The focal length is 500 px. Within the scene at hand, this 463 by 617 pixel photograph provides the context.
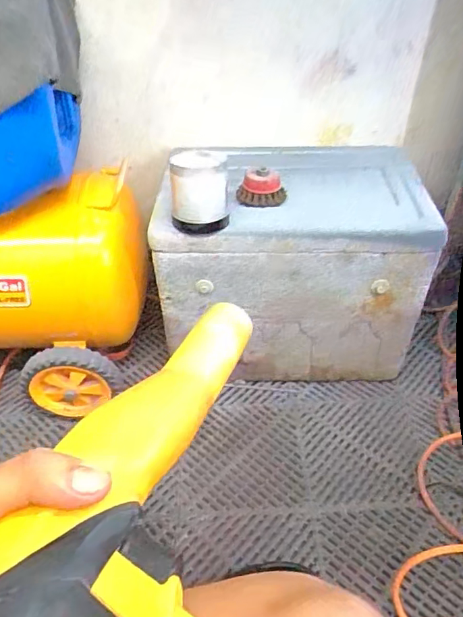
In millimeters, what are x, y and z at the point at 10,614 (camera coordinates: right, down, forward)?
(-76, 105, 171)

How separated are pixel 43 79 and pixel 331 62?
49.7 centimetres

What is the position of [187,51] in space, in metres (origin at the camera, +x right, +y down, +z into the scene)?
(-0.072, -0.418, 0.809)

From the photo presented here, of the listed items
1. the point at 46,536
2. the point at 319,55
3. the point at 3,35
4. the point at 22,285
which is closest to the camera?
the point at 46,536

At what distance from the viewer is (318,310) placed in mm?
785

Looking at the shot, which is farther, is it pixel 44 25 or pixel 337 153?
pixel 337 153

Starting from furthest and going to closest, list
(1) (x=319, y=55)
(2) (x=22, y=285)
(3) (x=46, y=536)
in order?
(1) (x=319, y=55) > (2) (x=22, y=285) > (3) (x=46, y=536)

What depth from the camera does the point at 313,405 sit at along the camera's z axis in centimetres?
87.6

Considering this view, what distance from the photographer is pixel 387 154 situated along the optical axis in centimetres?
88.8

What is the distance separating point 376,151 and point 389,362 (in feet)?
1.248

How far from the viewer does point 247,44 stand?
81.4 centimetres

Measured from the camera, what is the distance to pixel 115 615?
0.175 m

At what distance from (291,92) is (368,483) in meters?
0.670

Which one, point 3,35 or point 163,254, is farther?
point 163,254

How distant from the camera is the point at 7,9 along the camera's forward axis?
20.51 inches

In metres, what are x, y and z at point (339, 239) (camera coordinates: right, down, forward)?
(0.152, -0.096, 0.698)

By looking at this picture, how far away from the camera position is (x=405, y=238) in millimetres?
698

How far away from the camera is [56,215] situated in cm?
76.9

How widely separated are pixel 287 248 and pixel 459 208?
0.382m

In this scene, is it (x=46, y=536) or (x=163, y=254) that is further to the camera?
(x=163, y=254)

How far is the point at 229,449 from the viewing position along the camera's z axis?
81.9cm

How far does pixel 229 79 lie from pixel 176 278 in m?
0.372

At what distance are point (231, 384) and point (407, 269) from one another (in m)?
0.367
